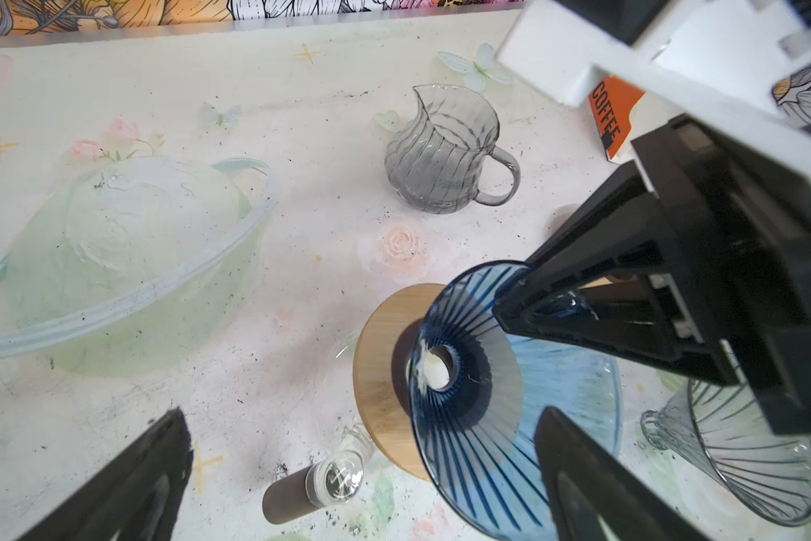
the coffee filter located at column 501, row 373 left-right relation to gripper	Right
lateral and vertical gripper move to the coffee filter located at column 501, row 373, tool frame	7.0 cm to the right and 5.3 cm down
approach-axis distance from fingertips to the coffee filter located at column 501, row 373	6.6 cm
